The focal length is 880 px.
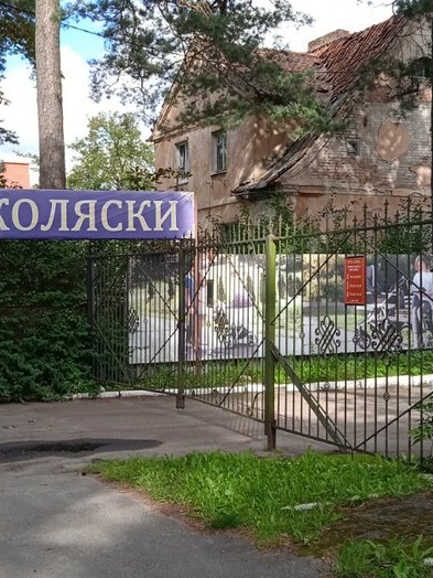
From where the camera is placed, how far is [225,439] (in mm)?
9677

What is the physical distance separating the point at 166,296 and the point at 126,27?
7.26m

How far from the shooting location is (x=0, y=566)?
541cm

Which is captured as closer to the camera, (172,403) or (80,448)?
(80,448)

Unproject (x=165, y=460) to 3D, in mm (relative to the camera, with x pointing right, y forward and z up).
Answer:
(-459, 7978, -1546)

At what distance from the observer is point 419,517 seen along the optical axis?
6017 mm

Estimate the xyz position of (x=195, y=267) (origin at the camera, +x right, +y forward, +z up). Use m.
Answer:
(-0.28, 11.68, 0.28)

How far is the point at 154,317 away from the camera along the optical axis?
511 inches

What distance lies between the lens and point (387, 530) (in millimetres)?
5731

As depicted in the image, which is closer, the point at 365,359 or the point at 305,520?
the point at 305,520

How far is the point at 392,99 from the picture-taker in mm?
20693

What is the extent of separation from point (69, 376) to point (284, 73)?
350 inches

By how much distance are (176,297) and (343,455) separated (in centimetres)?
462

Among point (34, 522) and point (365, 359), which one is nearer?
point (34, 522)

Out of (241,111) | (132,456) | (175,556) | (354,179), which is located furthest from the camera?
(354,179)

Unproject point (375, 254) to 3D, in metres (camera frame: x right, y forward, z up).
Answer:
(1.36, 7.64, 0.30)

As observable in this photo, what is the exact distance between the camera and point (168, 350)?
12889 mm

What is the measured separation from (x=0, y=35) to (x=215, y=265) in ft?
64.0

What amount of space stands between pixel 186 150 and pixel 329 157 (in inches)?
306

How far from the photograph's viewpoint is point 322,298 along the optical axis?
8.57 metres

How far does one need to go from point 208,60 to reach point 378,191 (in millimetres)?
9600

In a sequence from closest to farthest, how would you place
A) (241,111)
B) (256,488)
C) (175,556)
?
(175,556) → (256,488) → (241,111)

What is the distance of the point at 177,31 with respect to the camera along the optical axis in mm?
17306
